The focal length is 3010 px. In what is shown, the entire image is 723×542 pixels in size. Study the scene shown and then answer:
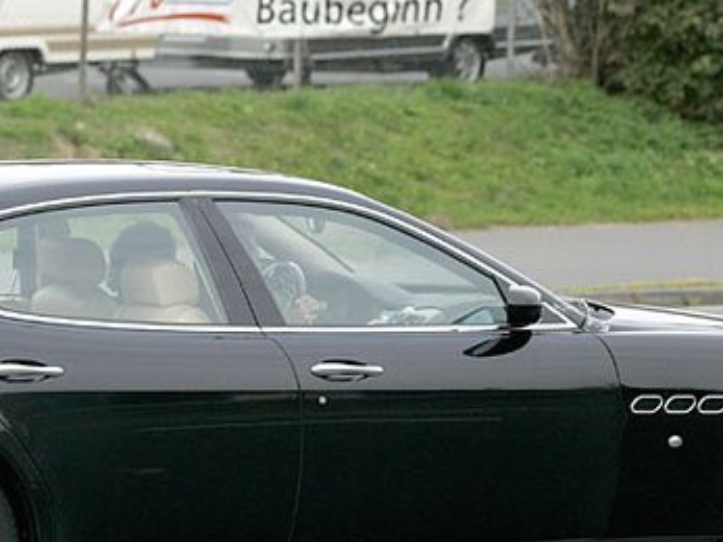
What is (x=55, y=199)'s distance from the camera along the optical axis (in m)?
8.92

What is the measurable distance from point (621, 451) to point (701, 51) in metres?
19.5

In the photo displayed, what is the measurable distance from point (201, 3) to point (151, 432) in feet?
62.6

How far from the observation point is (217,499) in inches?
345

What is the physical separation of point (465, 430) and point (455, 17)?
20518 mm

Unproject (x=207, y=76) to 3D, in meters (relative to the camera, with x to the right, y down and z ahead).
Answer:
(-1.60, -2.03, 31.37)

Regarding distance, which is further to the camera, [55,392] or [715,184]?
[715,184]

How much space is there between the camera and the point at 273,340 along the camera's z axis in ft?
29.2

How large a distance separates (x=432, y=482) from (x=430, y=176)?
55.9 ft

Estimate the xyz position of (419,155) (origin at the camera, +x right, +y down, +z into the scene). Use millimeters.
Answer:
(506, -1005, 26314)

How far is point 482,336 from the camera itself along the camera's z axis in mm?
9179

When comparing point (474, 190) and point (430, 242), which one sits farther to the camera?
point (474, 190)

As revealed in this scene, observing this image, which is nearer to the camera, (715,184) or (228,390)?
(228,390)

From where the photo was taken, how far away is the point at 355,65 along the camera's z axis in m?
29.4

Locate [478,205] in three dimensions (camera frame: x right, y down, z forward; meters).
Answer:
(0.98, -0.55, 25.42)

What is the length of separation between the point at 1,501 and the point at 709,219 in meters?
18.2

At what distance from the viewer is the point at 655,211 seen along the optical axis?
86.1 feet

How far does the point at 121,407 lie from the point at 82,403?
0.39ft

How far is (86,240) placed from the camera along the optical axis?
350 inches

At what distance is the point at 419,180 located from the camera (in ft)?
84.8

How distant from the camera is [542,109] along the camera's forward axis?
91.8 ft
